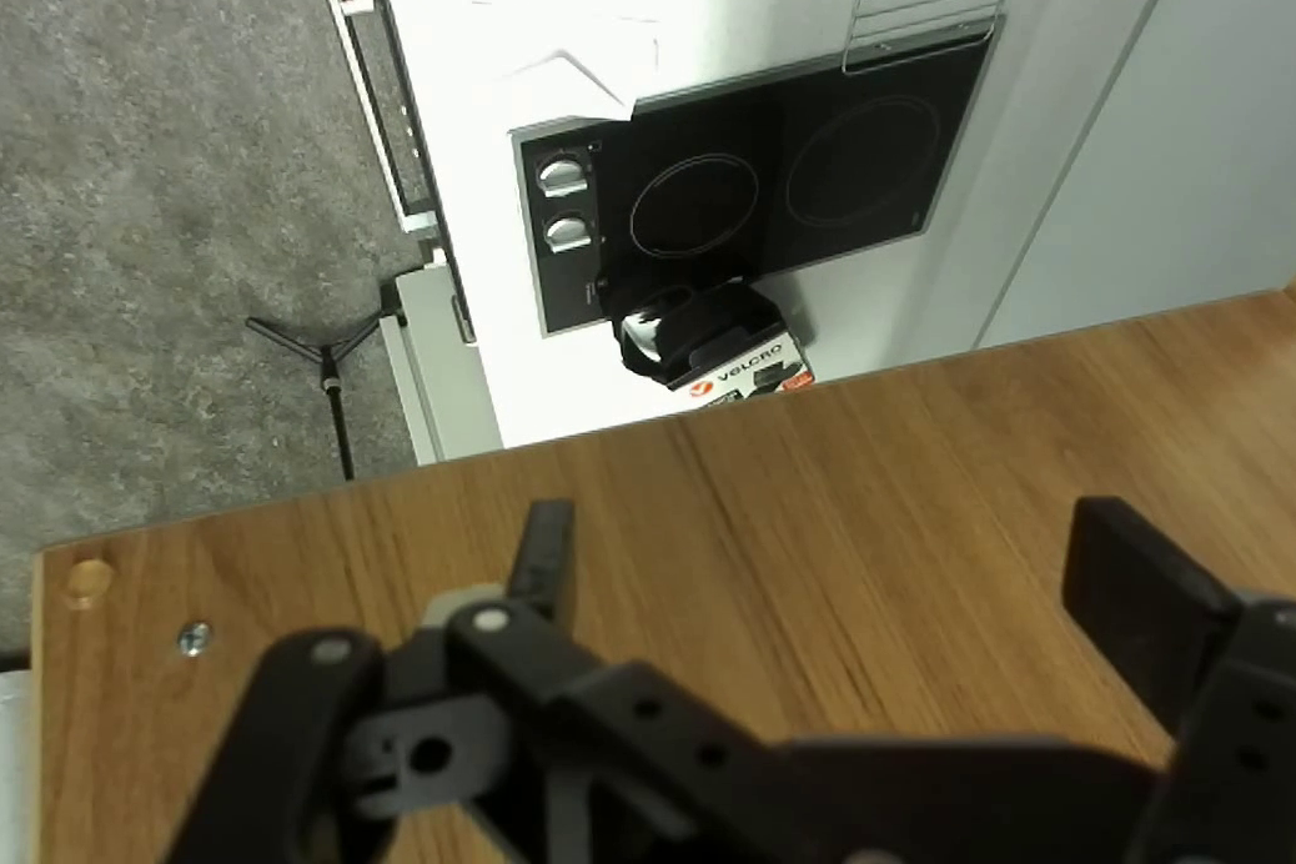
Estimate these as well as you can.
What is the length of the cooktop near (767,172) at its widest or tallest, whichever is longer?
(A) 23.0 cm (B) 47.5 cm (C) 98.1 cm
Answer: B
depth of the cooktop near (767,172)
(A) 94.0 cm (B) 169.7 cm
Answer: A
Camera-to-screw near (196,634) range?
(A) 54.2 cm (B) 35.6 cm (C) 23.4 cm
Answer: C
